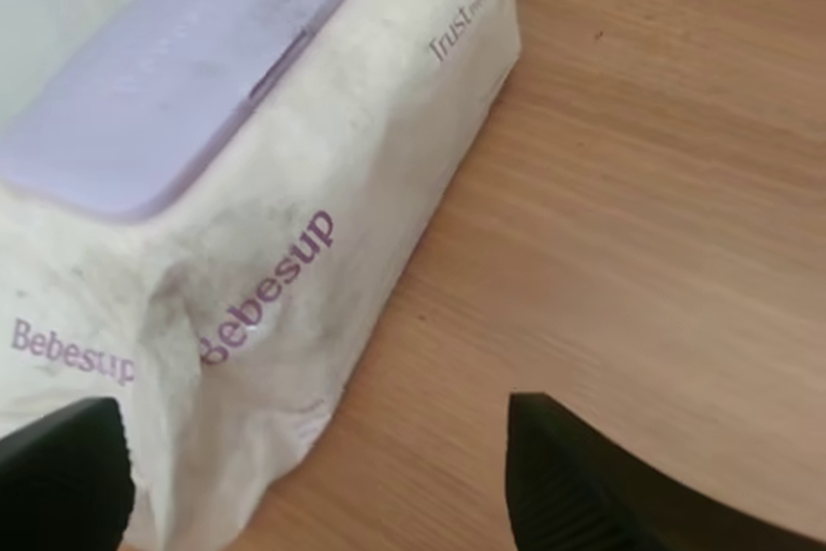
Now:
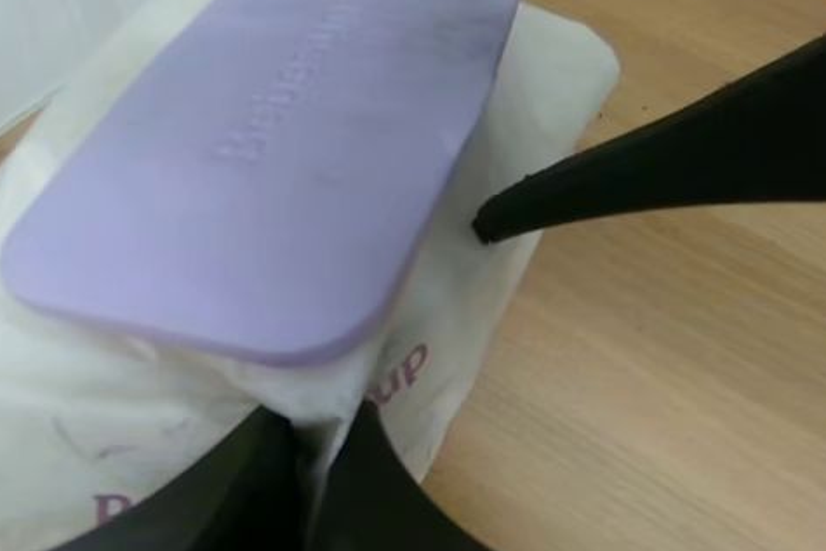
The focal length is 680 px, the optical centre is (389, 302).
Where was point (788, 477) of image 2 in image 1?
[781, 366]
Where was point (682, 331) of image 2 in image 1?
[673, 237]
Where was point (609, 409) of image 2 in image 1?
[592, 322]
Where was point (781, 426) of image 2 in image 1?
[778, 318]
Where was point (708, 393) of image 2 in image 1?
[698, 295]
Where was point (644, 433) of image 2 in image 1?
[626, 341]
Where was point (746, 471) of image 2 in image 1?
[734, 366]
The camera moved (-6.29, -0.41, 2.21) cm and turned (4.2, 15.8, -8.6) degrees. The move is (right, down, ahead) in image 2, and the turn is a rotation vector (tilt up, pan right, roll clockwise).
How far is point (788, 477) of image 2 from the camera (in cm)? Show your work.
In image 1: (781, 366)
Lens distortion: small
Without the rotation = (781, 366) rotated by (-4.2, -15.8, 8.6) degrees = (548, 447)
Disparity in x = 548 − 788 = -240 px
Pixels from centre = 548 − 389 = 159 px
Depth = (focal length × move right − pixels from centre × move ahead) / disparity = (680 × (-6.29) − 159 × 2.21) / (-240) = (-4277.2 − 351.39) / (-240) = -4628.59 / (-240) = 19.3 cm
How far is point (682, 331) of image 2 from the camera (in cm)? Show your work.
In image 1: (673, 237)
Lens distortion: small
Without the rotation = (673, 237) rotated by (-4.2, -15.8, 8.6) degrees = (473, 317)
Disparity in x = 473 − 682 = -209 px
Pixels from centre = 473 − 389 = 84 px
Depth = (focal length × move right − pixels from centre × move ahead) / disparity = (680 × (-6.29) − 84 × 2.21) / (-209) = (-4277.2 − 185.64) / (-209) = -4462.84 / (-209) = 21.4 cm
